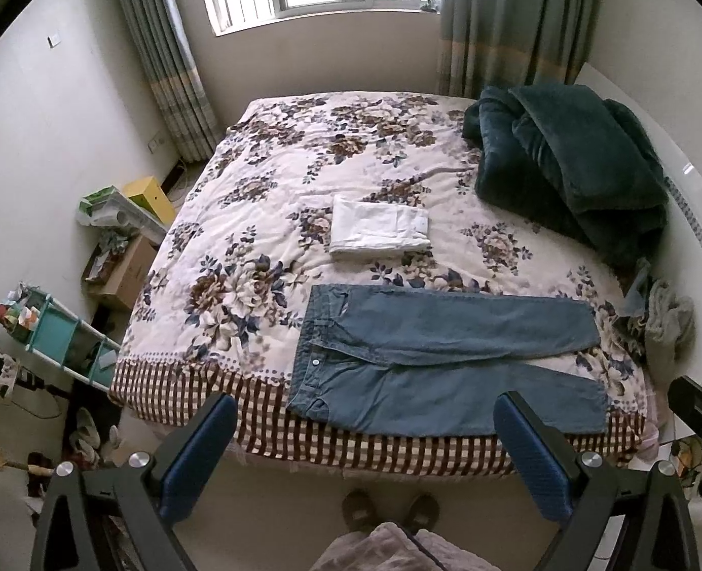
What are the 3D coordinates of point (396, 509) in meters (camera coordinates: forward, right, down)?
(0.890, 0.156, 0.800)

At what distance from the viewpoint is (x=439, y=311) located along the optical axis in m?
0.79

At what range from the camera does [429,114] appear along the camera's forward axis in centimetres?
131.0

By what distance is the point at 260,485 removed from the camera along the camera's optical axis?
97.3cm

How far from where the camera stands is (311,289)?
0.86 meters

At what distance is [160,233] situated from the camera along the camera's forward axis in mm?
1609

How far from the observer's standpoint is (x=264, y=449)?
647 mm

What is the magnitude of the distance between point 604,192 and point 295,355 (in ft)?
3.33

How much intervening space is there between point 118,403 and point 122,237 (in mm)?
1020

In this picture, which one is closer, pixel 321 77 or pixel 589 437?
pixel 589 437

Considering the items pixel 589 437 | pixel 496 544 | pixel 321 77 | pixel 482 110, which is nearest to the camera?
pixel 589 437

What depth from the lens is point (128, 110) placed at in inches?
56.04

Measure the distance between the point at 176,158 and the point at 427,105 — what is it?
189.1 cm

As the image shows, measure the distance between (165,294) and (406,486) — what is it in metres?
1.09

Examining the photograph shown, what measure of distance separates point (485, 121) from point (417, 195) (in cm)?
44.9

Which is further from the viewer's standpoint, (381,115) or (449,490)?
(381,115)

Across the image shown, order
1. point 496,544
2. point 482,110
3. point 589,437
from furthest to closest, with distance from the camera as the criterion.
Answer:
point 482,110
point 496,544
point 589,437

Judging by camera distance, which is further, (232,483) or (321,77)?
(321,77)

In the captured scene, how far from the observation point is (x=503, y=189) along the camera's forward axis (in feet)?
3.05

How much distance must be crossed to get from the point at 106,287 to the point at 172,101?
131.2 centimetres

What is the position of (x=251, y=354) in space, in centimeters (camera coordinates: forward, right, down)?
(77.0, -26.1, 17.7)

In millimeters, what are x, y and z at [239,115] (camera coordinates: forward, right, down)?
(1889, -804, -1221)

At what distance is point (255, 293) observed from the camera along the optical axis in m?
0.87
